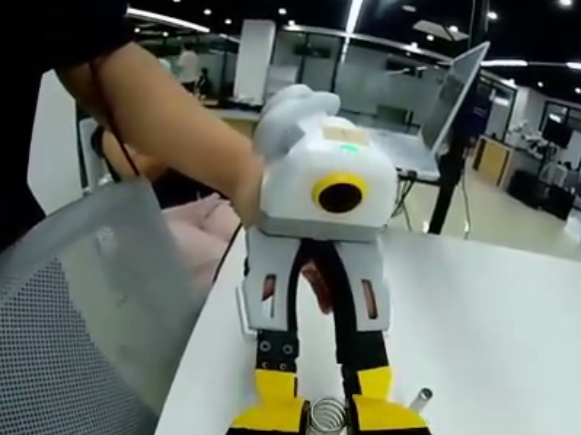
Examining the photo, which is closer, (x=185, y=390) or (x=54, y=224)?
(x=54, y=224)

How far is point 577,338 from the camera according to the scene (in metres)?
0.324

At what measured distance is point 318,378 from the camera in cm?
27.4

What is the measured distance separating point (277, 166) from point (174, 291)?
0.229 meters

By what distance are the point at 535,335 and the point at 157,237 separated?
540 mm

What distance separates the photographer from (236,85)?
5.435 meters

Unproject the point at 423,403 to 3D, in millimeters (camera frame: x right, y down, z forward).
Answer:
(106, 148, 198)

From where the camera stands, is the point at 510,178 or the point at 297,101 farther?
the point at 510,178

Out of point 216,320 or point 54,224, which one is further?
point 216,320

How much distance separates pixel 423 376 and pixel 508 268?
395mm

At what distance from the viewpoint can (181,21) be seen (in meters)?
4.923

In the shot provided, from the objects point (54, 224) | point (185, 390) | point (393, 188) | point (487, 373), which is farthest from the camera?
point (487, 373)

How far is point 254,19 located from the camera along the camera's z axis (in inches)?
194.17

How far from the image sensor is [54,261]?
0.641ft

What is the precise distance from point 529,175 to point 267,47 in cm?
501.8

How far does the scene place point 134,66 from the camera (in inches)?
9.98

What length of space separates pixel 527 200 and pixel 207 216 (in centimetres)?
505.3

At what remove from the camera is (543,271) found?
520 mm

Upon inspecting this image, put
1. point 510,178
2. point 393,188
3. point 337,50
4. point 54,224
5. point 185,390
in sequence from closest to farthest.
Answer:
point 393,188 → point 54,224 → point 185,390 → point 510,178 → point 337,50

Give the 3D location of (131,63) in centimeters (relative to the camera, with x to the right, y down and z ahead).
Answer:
(-16.0, -16.0, 25.3)

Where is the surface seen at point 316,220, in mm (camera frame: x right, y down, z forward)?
(14, 1, 167)

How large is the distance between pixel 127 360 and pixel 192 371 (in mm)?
69

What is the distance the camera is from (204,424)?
0.710ft
